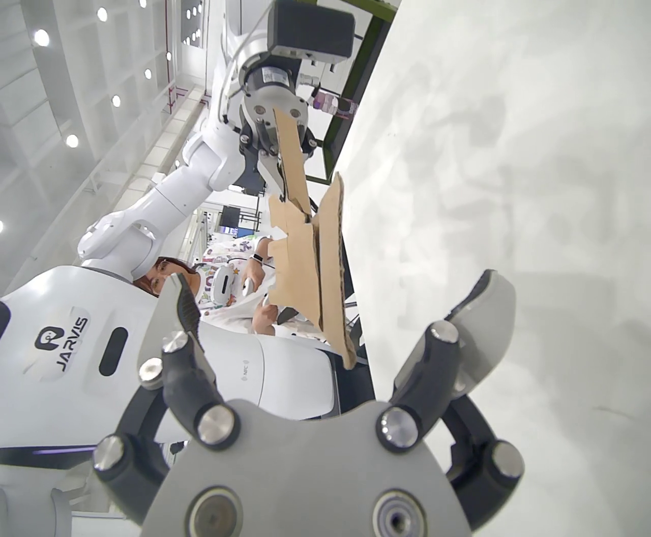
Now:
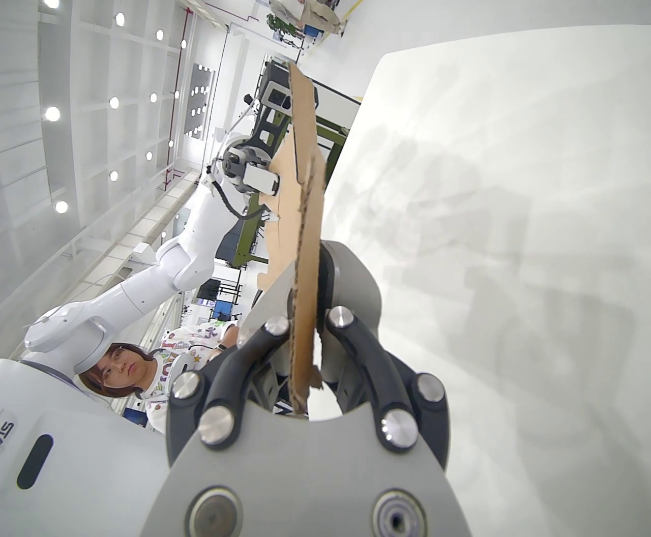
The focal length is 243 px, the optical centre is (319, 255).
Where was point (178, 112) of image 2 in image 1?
[172, 15]
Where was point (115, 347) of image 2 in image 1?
[160, 260]
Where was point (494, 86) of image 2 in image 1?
out of view
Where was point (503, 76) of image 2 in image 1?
out of view
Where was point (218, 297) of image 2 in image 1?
[240, 224]
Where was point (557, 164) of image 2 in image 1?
out of view
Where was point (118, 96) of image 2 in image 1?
[105, 6]
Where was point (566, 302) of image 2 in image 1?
out of view
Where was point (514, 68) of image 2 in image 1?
out of view
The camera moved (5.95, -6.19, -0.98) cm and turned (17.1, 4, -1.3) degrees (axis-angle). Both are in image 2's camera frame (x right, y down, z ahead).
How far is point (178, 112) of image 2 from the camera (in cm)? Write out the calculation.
Match in image 1: (172, 15)
Lens distortion: too large to triangulate
Depth by eye ≈ 596.0 cm
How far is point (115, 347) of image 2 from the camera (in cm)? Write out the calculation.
Match in image 1: (160, 260)
Lens distortion: too large to triangulate
Depth by eye ≈ 82.8 cm
